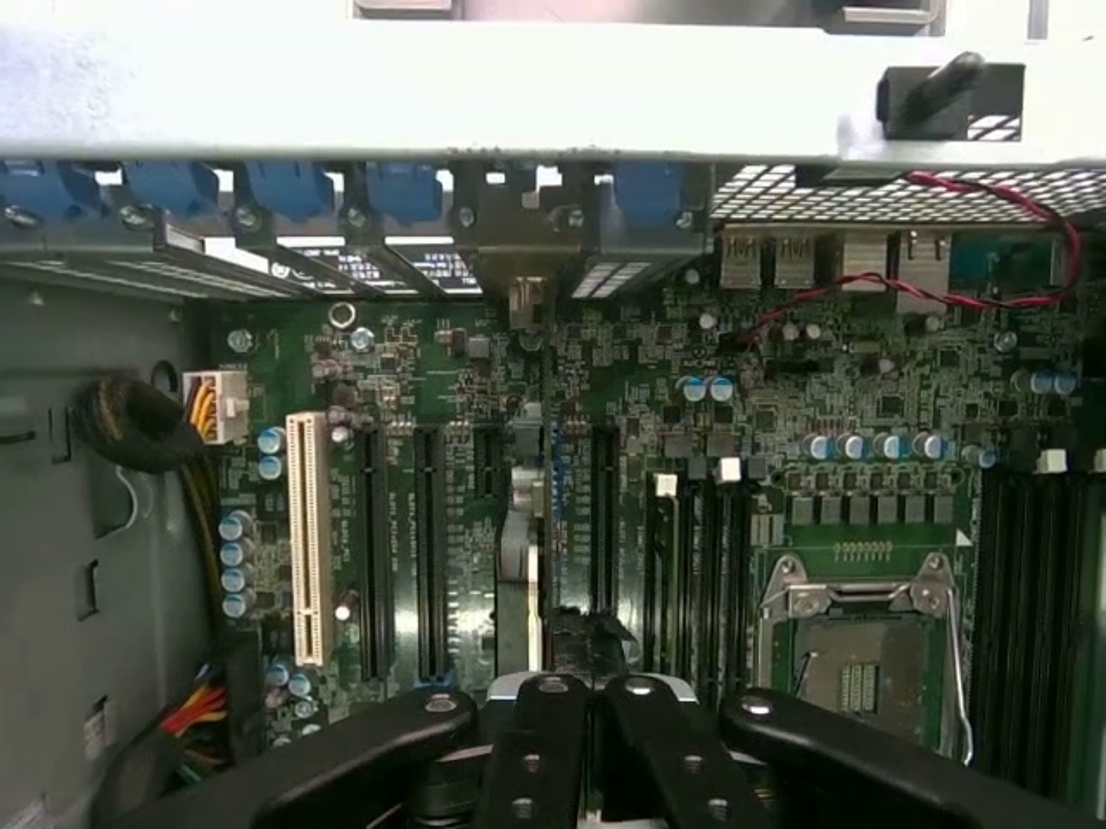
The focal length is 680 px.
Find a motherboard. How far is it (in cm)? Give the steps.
Location: (451, 475)
Opposite edges: (222, 499), (981, 510)
Size in the image = sqrt((981 - 222)^2 + (510 - 499)^2) = 759 px
Real size ≈ 27.5 cm
Distance from the camera = focal length * real size / size in the image = 680 * 27.5 / 759 = 24.6 cm
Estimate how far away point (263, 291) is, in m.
0.205
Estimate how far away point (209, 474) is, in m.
0.231
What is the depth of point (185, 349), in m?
0.227
